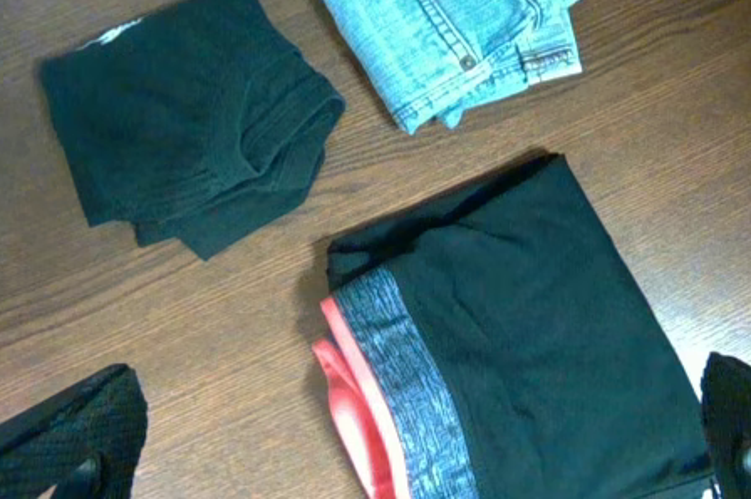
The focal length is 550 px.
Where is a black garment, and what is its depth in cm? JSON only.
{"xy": [195, 108], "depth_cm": 33.6}
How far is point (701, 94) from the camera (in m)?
0.386
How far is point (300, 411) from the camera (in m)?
0.339
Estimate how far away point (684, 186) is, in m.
0.374
